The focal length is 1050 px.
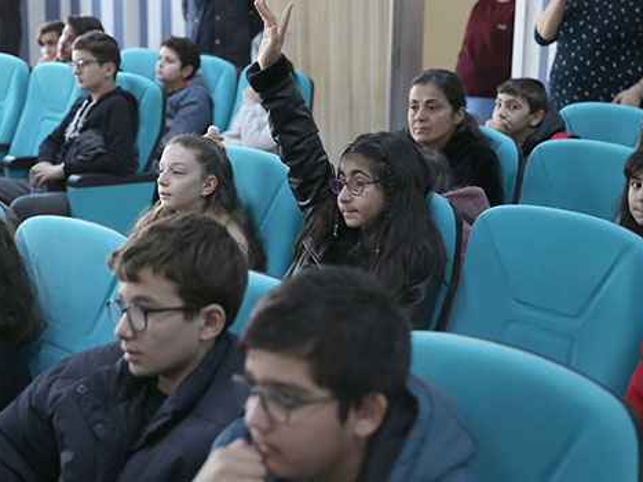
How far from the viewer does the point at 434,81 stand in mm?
3413

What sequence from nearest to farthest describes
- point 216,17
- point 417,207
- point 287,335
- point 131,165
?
1. point 287,335
2. point 417,207
3. point 131,165
4. point 216,17

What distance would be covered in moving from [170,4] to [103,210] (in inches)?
145

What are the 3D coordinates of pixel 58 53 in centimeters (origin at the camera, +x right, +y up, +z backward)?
(-155, 111, -614)

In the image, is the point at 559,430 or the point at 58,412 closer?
the point at 559,430

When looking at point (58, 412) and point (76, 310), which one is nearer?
point (58, 412)

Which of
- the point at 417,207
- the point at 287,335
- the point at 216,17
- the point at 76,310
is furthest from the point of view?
the point at 216,17

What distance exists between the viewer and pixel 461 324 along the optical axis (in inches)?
92.4

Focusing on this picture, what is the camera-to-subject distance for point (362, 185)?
255 cm

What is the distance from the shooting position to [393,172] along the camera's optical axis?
2.53 metres

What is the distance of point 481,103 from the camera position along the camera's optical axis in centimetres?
566

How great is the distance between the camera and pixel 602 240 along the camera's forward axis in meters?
2.12

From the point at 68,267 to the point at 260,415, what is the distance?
955 mm

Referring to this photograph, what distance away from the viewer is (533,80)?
4148mm

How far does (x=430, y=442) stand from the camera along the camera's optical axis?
122 centimetres

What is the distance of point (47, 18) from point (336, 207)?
6.20m

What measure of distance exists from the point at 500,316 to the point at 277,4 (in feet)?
14.4

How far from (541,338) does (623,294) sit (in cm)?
22

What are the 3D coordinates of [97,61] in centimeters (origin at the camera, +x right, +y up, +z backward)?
(-96, 77, -446)

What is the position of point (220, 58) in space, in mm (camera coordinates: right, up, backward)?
(-573, 1040, -5956)

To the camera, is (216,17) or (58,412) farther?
(216,17)

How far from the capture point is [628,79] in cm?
437

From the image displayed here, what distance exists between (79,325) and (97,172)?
236 cm
